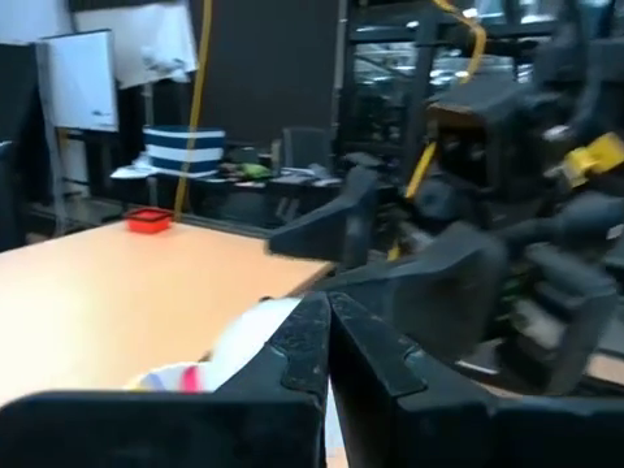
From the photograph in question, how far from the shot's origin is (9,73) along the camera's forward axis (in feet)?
9.467

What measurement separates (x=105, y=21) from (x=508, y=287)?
3.965m

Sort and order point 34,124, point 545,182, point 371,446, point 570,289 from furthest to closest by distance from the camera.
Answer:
point 34,124 > point 545,182 > point 570,289 > point 371,446

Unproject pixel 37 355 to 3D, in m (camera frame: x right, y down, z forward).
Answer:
(-0.417, 0.184, 0.599)

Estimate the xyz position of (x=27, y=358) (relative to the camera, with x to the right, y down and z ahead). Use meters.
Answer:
(-0.425, 0.186, 0.590)

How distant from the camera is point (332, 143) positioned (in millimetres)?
3180

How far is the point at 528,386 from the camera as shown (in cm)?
18.4

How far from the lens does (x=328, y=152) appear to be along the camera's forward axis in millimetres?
2837

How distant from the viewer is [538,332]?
0.178 m

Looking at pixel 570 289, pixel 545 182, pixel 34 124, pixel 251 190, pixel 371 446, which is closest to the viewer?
pixel 371 446

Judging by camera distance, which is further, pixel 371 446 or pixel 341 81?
pixel 341 81

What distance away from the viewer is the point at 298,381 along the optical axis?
0.060 meters

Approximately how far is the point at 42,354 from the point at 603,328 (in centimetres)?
69.6

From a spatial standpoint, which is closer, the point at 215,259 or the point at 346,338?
the point at 346,338

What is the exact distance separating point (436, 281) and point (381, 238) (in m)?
0.075

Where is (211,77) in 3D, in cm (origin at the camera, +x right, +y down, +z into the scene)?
(-79.8, -123.3, 326.3)

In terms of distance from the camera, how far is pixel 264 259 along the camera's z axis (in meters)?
1.052

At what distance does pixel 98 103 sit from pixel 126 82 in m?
0.350

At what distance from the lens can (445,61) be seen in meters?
1.001

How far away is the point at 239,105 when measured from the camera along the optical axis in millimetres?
3266

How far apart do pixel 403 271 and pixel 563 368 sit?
0.070 m

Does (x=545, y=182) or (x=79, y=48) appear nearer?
(x=545, y=182)

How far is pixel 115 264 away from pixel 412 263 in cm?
92.9
